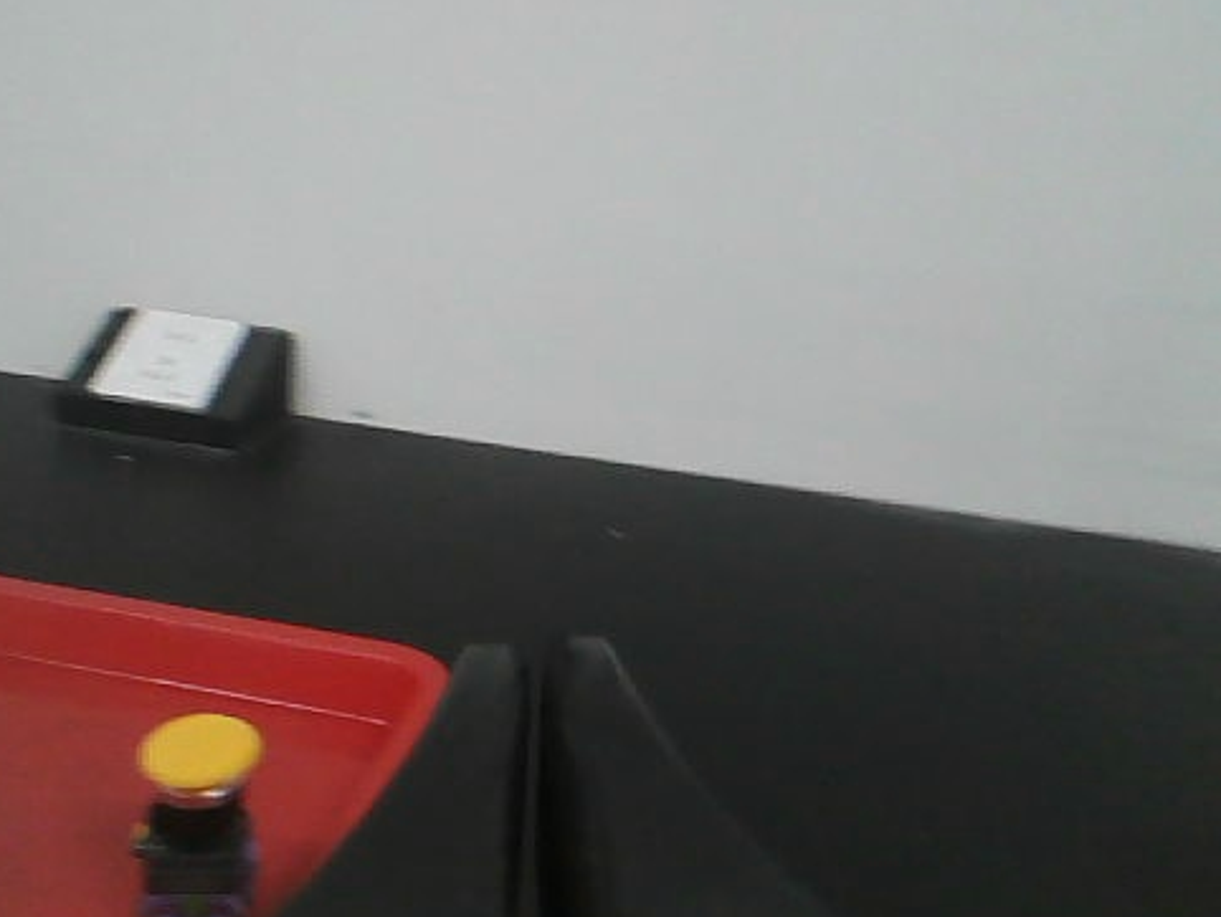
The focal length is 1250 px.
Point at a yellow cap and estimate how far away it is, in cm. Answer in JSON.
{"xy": [193, 751], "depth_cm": 42.5}
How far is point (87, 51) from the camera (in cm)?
92.0
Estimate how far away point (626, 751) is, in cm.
9.4
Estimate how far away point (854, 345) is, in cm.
85.7
